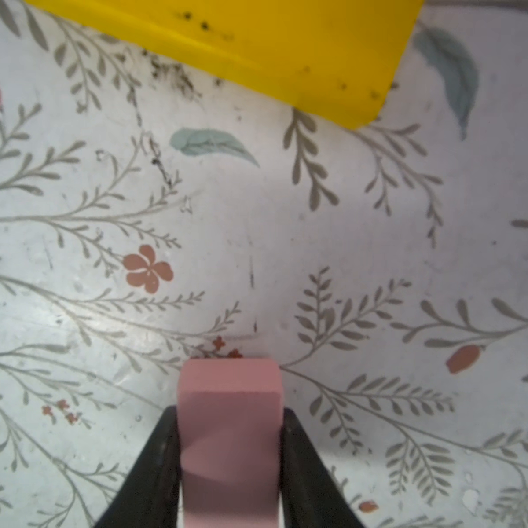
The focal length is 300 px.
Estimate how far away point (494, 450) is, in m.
0.100
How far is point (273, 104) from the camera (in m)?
0.079
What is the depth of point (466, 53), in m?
0.076
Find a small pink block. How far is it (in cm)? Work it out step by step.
Pixel: (229, 391)
Endpoints: (180, 443), (280, 443)
Span in the image = 280 − 180 = 100 px
Actual span ≈ 2.8 cm
Depth = focal length × actual span ÷ span in the image = 300 × 2.8 ÷ 100 = 8.4 cm
